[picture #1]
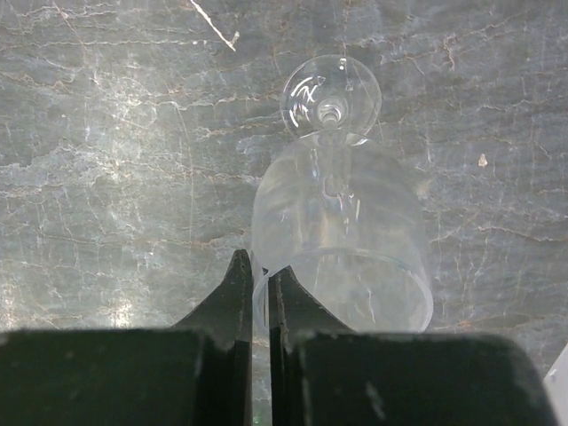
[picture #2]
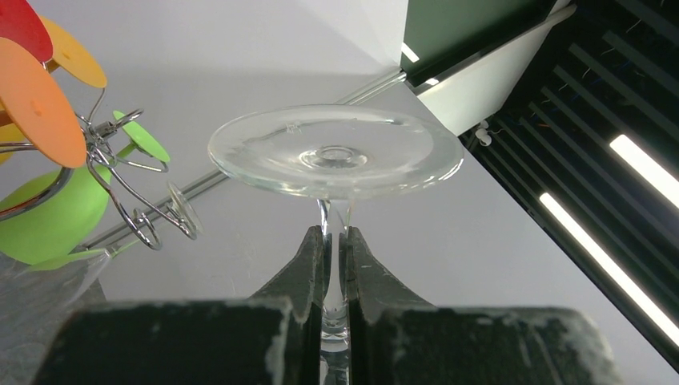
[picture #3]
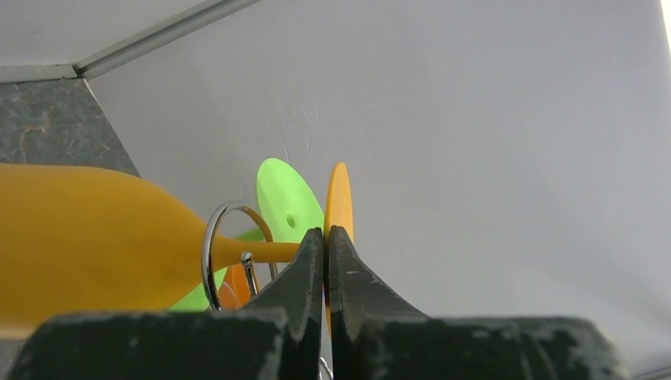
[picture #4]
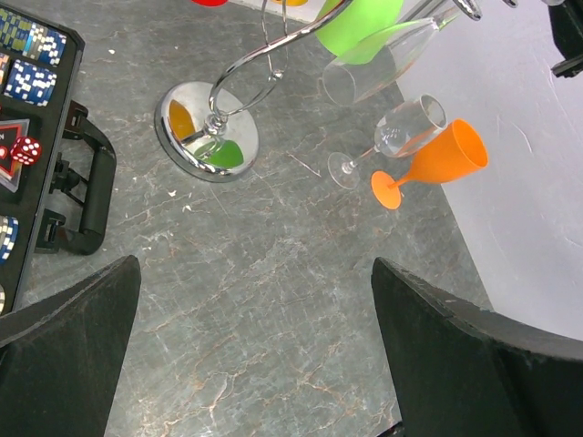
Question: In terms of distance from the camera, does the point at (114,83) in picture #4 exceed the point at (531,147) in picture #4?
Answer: No

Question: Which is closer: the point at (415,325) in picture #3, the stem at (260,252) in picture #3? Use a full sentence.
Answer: Depth-wise, of the point at (415,325) in picture #3 and the stem at (260,252) in picture #3, the nearer is the point at (415,325) in picture #3.

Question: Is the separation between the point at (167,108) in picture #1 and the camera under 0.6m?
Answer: Yes

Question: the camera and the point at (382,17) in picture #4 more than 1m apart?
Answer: No

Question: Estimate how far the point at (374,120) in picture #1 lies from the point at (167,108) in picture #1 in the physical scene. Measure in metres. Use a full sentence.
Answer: The point at (167,108) in picture #1 and the point at (374,120) in picture #1 sit about 0.152m from each other.

